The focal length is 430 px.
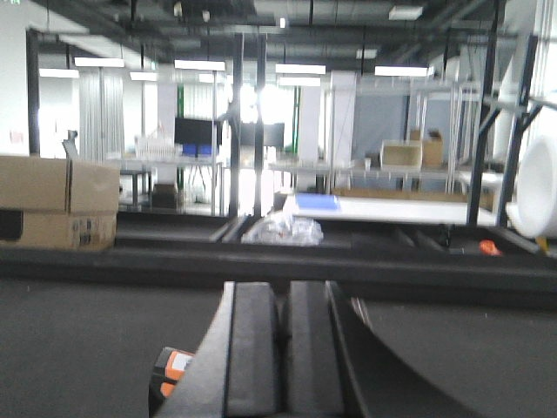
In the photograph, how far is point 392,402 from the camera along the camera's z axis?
2.73 inches

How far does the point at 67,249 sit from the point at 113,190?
0.899ft

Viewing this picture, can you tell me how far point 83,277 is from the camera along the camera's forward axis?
1.021m

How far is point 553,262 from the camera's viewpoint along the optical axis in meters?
1.186

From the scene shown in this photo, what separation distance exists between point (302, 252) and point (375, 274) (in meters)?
0.295

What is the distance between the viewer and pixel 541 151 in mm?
1505

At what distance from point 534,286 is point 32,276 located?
113.5 centimetres

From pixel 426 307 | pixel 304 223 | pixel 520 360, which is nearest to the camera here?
pixel 520 360

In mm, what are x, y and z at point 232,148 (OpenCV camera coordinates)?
(-202, -219, 2028)

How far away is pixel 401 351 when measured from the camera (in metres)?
0.748

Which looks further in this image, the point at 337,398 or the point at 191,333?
the point at 191,333

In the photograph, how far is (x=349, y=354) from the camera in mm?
83

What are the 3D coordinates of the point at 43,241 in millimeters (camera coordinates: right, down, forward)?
(-556, 111, 1043)

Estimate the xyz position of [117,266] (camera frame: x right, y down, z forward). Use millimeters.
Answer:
(-366, 165, 1010)

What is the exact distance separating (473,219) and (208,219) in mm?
1277

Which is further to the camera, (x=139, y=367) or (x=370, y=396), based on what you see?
(x=139, y=367)

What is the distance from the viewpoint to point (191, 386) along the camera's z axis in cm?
7.8

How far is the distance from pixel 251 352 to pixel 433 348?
770 millimetres

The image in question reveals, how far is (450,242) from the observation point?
1.864m

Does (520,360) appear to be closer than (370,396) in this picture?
No

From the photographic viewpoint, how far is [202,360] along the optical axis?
8.5 cm

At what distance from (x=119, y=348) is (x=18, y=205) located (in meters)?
0.518

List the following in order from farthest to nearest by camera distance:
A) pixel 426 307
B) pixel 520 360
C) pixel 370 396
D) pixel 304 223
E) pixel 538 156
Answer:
pixel 304 223
pixel 538 156
pixel 426 307
pixel 520 360
pixel 370 396
